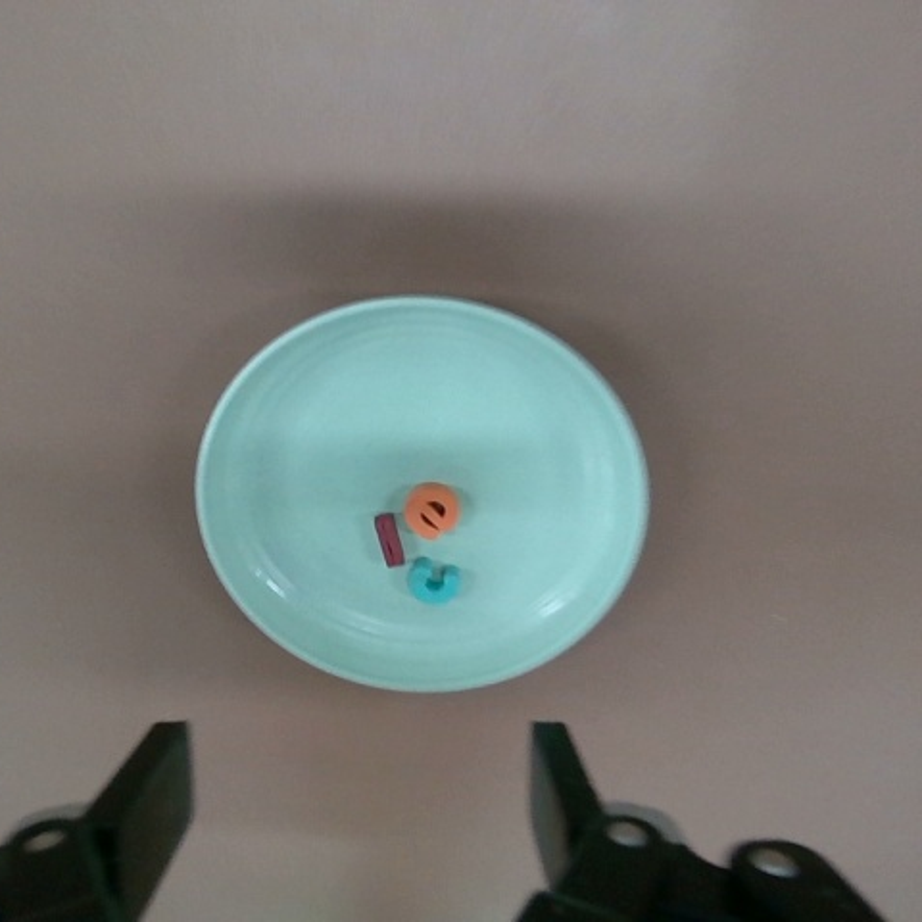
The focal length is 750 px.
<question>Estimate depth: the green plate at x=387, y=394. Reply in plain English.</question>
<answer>Roughly 0.326 m from the viewpoint.</answer>
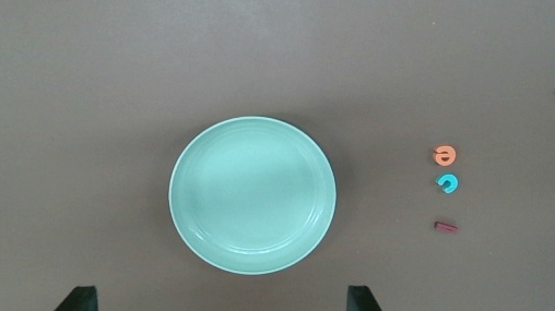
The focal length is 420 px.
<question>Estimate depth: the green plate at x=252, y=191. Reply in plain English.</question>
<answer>Roughly 0.522 m from the viewpoint.</answer>
